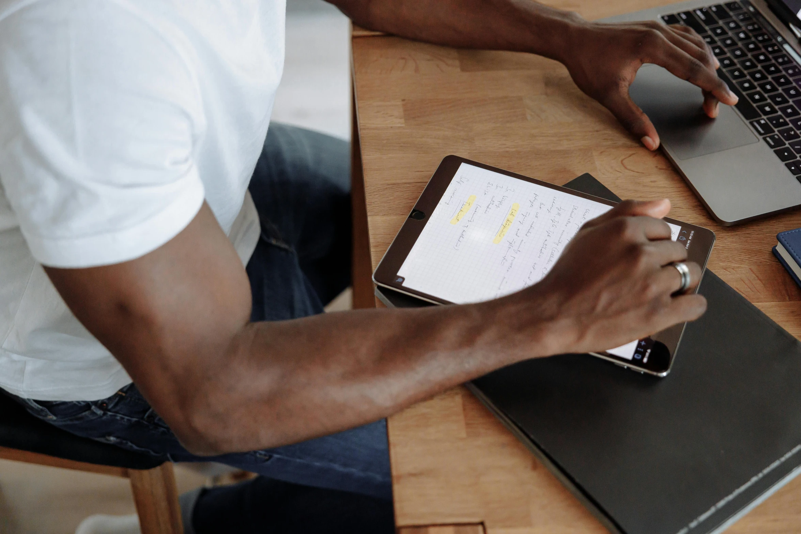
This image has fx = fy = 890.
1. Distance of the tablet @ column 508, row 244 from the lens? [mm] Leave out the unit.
731
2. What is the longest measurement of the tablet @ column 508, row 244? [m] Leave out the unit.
0.246
